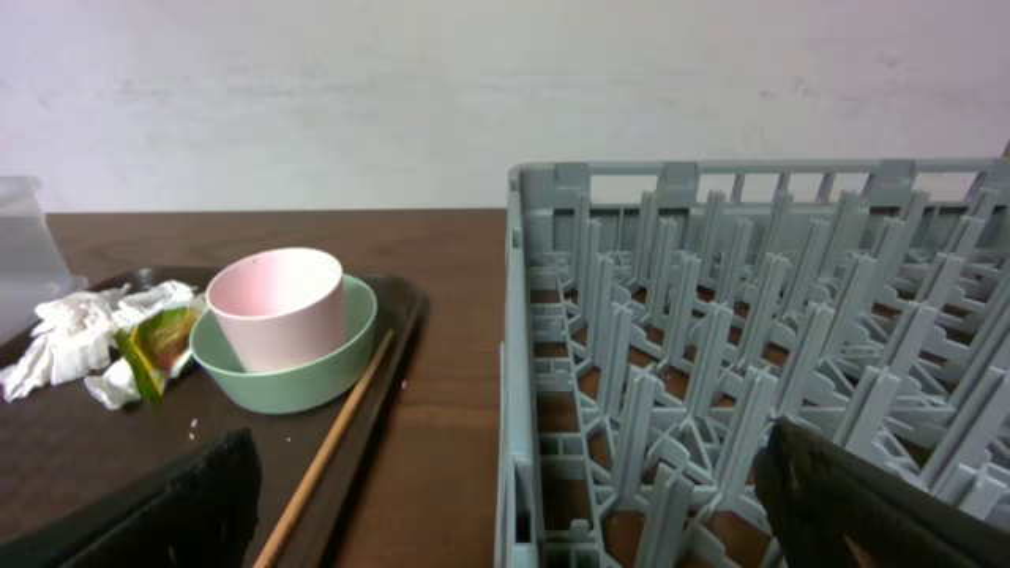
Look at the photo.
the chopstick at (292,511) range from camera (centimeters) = 25.8
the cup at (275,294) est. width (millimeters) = 68
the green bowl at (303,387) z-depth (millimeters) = 302
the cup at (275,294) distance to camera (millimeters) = 324
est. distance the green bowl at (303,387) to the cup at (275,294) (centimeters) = 6.5
